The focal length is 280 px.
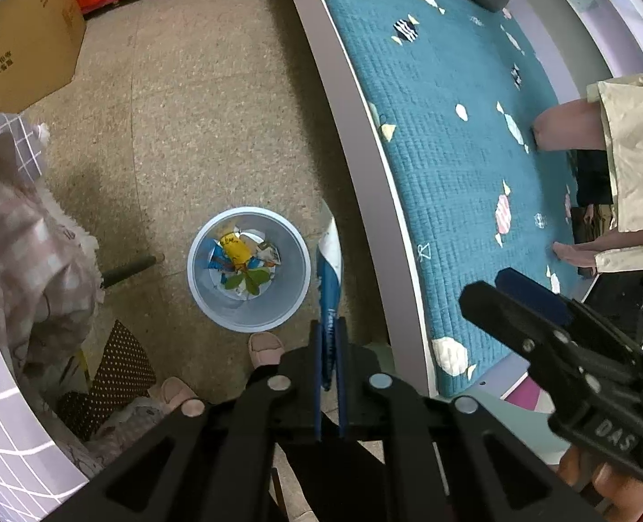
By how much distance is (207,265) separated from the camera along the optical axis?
702 mm

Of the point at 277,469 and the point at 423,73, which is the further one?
the point at 277,469

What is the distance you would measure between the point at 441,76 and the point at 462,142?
7.01 inches

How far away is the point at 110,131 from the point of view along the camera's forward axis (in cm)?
60.8

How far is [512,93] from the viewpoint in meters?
0.612

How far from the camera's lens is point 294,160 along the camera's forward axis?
0.822 meters

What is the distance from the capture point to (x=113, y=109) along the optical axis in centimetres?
60.4

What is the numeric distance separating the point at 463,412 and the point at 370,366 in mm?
37

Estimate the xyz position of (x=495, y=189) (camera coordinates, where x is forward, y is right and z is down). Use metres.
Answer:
(0.534, 0.405, -0.167)

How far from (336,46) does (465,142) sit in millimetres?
349

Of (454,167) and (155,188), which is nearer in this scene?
(454,167)

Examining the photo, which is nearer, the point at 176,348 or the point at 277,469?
the point at 176,348

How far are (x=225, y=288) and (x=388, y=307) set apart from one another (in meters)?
0.436

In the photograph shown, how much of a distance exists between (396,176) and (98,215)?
0.812 metres

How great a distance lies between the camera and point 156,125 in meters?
0.666

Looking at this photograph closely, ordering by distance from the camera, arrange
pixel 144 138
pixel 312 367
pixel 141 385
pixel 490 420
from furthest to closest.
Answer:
pixel 144 138, pixel 141 385, pixel 312 367, pixel 490 420

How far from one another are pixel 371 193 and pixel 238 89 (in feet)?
2.000

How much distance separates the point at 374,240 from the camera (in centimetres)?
57.6

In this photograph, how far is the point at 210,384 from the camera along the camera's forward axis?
73.7 cm

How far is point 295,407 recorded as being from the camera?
73mm

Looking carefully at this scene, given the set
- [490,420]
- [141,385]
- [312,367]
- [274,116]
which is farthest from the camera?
[274,116]

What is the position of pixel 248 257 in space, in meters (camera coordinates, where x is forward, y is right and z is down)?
(0.736, -0.199, -0.008)

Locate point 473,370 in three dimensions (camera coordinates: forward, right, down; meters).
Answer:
(0.484, 0.319, 0.231)
